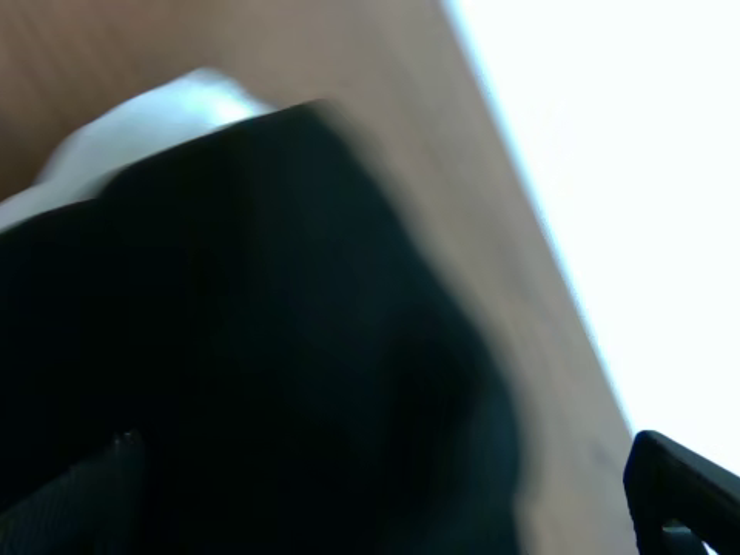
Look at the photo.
Input: Camera distance of the spot at pixel (692, 332)?
A) 25.1 centimeters
B) 43.8 centimeters
Output: B
Input: What distance is the spot at pixel (551, 107) from the camera at?
A) 91.9 centimeters
B) 61.0 centimeters
C) 138.4 centimeters
D) 40.5 centimeters
Output: D
Input: depth from camera for the spot at pixel (225, 90)
A) 34.3 centimeters
B) 15.4 centimeters
C) 10.3 centimeters
D) 23.0 centimeters
Output: D
Input: How much distance separates the camera from the spot at pixel (703, 338)?
A) 249.7 centimeters
B) 43.5 centimeters
C) 139.5 centimeters
D) 77.9 centimeters
Output: B
Input: Report the depth value at the spot at pixel (304, 39).
A) 28.3 centimeters
B) 19.3 centimeters
C) 41.4 centimeters
Output: A
Input: What is the depth value of the spot at pixel (632, 184)?
A) 24.7 centimeters
B) 9.3 centimeters
C) 40.3 centimeters
D) 15.1 centimeters
Output: C
Input: So how far away from us is the spot at pixel (611, 281) in this picture?
A) 88.1 centimeters
B) 23.1 centimeters
C) 11.9 centimeters
D) 45.2 centimeters
Output: D
